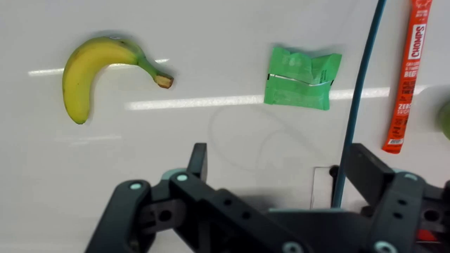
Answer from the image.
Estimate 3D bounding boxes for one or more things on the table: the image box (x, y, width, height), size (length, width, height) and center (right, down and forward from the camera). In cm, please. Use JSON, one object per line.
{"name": "green snack packet", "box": [264, 47, 78, 63], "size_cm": [9.5, 8.3, 2.5], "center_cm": [11.2, -6.9, 38.4]}
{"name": "yellow banana", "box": [62, 37, 111, 87], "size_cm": [17.8, 10.5, 3.5], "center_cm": [-18.2, -8.2, 40.5]}

